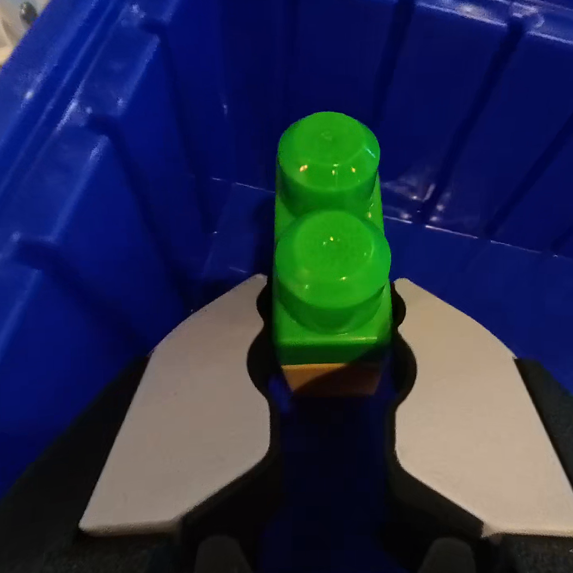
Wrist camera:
I'm trying to tell which is farther from the camera, the green mega block located at 330,245 or the yellow block located at 330,381.
yellow block

Camera-to-point at 558,233 range (cm)? Digits only.
18

Distance, the yellow block located at 330,381 to the blue bin located at 39,245 (cm)? Digits only.
8

How far away does the blue bin located at 39,245 sit from the point where this was shot (cm)? Digits only.
8

What depth does the camera see the point at 512,187 at (cm)? Digits only.
17

Depth ordering question: the point at 446,34 in front of the point at 66,531 relative to the camera? (yes/no)
no

Is the point at 432,450 less than 3 centimetres away from where the picture was taken? (yes/no)
no

What's the camera depth reading for the point at 77,494 (cm)? Digits only.
7

